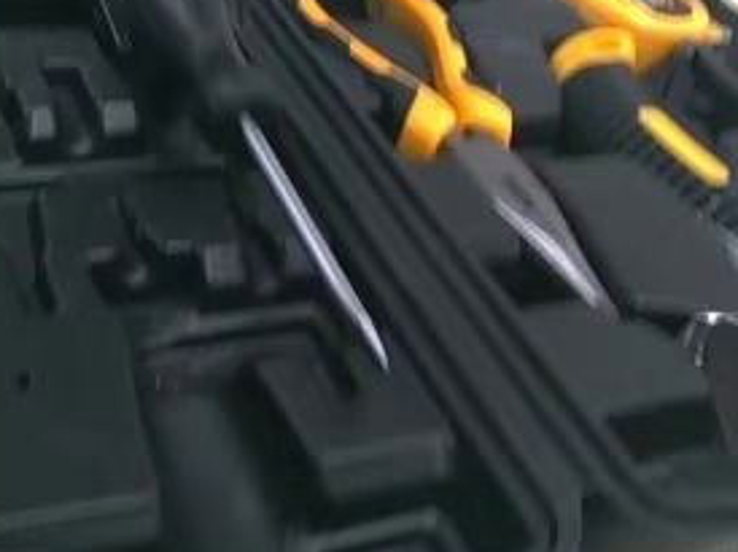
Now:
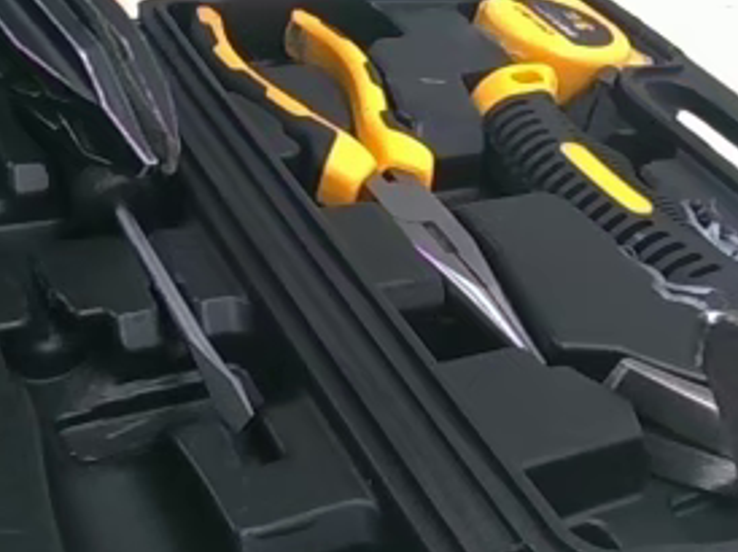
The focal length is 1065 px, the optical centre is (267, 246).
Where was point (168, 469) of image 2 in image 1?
[250, 399]
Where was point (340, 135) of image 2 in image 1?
[422, 90]
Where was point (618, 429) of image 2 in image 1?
[689, 383]
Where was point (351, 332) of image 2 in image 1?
[430, 277]
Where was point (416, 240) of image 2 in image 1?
[494, 195]
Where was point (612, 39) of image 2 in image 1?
[692, 10]
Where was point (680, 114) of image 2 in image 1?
out of view
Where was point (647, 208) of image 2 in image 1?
[724, 175]
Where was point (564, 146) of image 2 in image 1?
[642, 112]
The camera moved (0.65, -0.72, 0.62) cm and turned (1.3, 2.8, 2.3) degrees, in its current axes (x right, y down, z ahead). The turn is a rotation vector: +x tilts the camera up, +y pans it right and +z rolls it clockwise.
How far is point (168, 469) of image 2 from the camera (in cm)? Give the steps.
Same point in image 1: (250, 399)
Lens distortion: small
Without the rotation = (250, 399) rotated by (-1.3, -2.8, -2.3) degrees = (204, 426)
Disparity in y = 426 - 469 = -43 px
Pixels from centre = 426 - 246 = 180 px
Depth = (focal length * move down - pixels from centre * move ahead) / disparity = (1065 * (-0.72) - 180 * 0.62) / (-43) = (-766.8 - 111.6) / (-43) = -878.4 / (-43) = 20.4 cm
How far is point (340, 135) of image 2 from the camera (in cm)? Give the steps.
Same point in image 1: (422, 90)
Lens distortion: small
Without the rotation = (422, 90) rotated by (-1.3, -2.8, -2.3) degrees = (363, 110)
Disparity in y = 110 - 135 = -25 px
Pixels from centre = 110 - 246 = -136 px
Depth = (focal length * move down - pixels from centre * move ahead) / disparity = (1065 * (-0.72) - (-136) * 0.62) / (-25) = (-766.8 - (-84.32)) / (-25) = -682.48 / (-25) = 27.3 cm
